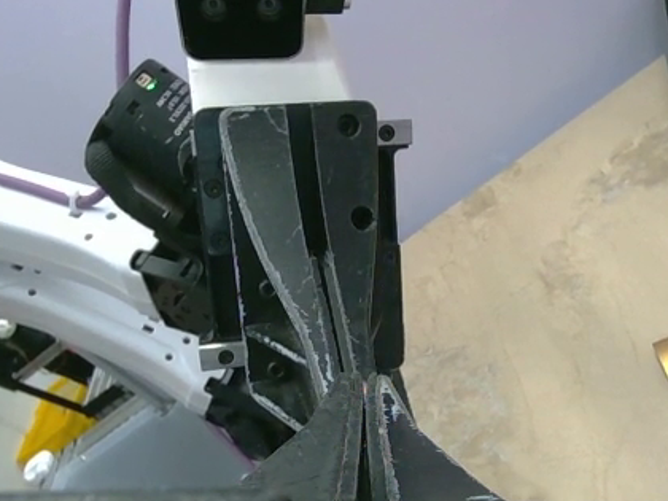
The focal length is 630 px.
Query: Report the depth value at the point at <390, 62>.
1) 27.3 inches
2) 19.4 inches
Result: 1
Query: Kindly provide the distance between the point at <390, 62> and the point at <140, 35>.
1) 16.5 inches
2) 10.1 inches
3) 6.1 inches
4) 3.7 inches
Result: 2
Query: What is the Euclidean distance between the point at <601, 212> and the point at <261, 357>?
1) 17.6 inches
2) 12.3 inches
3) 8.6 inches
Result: 1
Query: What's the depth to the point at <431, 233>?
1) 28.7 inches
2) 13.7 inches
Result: 1
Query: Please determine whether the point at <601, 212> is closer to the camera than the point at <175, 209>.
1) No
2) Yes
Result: 1
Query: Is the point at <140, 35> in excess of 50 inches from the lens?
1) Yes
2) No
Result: 2
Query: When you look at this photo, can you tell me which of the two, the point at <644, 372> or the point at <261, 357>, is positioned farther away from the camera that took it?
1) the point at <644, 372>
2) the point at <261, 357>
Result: 1
